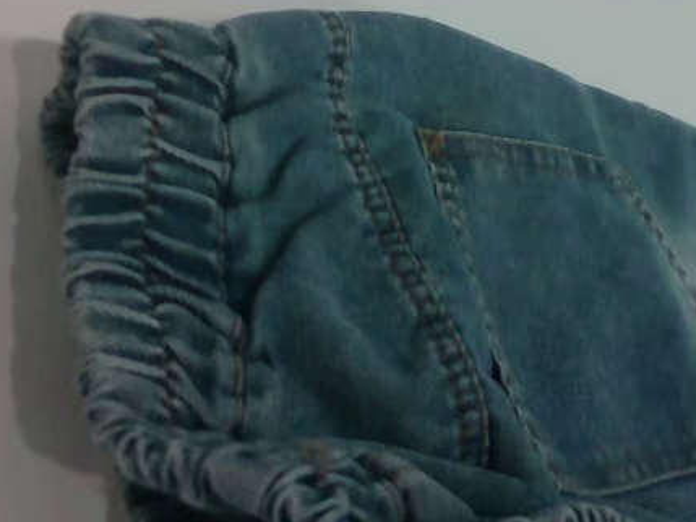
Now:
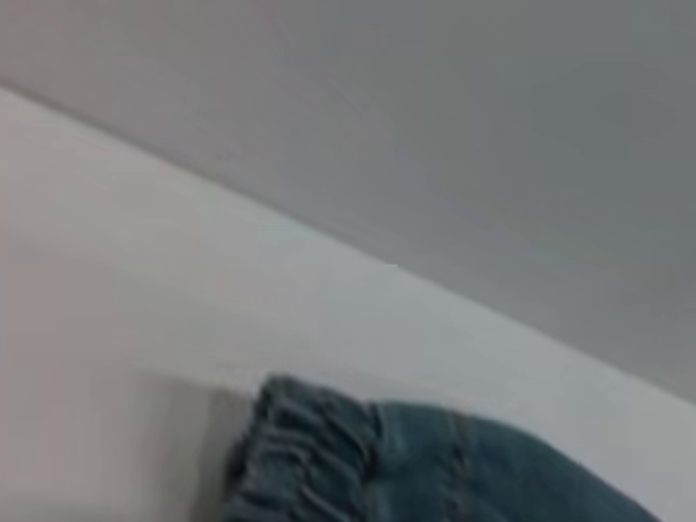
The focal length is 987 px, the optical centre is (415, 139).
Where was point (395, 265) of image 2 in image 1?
out of view
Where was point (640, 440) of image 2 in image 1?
out of view
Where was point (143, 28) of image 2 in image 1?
out of view
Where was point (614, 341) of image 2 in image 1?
out of view
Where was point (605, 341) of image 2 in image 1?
out of view
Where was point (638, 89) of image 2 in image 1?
out of view
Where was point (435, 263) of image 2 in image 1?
out of view
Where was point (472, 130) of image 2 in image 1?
out of view
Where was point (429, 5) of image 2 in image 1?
out of view
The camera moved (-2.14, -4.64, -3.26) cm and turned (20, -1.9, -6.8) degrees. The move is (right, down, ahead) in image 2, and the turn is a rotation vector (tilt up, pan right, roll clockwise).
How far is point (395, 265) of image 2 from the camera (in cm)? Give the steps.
Same point in image 1: out of view, so can't triangulate
Depth by eye ≈ 42.6 cm
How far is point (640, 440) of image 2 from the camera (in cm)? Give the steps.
Same point in image 1: out of view, so can't triangulate
Depth by eye ≈ 48.6 cm
